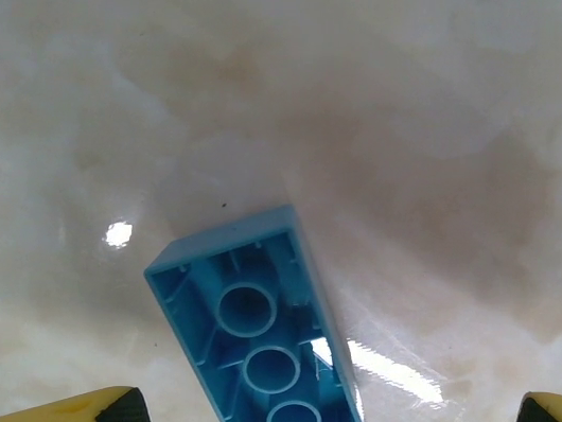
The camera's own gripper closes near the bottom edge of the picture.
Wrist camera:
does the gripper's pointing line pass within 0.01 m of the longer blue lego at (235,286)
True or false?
False
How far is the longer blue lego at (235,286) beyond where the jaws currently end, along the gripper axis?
1.0 cm
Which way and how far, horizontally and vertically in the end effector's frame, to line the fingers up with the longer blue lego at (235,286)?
2.1 cm left, 2.6 cm up
